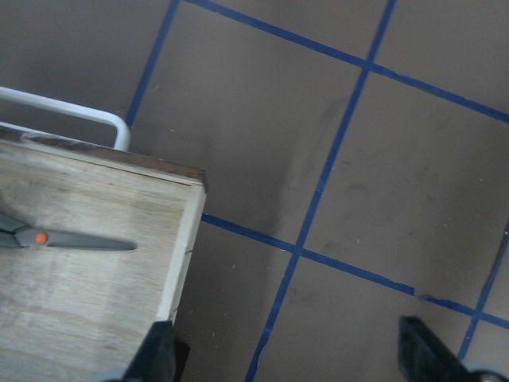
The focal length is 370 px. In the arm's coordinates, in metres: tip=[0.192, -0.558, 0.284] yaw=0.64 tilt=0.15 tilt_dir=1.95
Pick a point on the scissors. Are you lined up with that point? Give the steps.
Scissors: pixel (17, 234)
Where the gripper would land: (259, 249)
Error right in the image ≈ -0.218 m
Error up in the image ≈ 0.032 m
Image right, in the arm's axes = (cos(yaw), sin(yaw)) = (cos(0.64), sin(0.64)) = (0.802, 0.597)
Image up, in the arm's axes = (-sin(yaw), cos(yaw)) = (-0.597, 0.802)
Move = error right × image right + error up × image up = -0.218 × (0.802, 0.597) + 0.032 × (-0.597, 0.802) = (-0.194, -0.104) m
Goal = tip + move = (0.192, -0.558) + (-0.194, -0.104) = (-0.002, -0.662) m
Length of the move = √((-0.194)² + (-0.104)²) = 0.220 m
Lined up (within 0.02 m)? 0.220 ≥ 0.02, so no
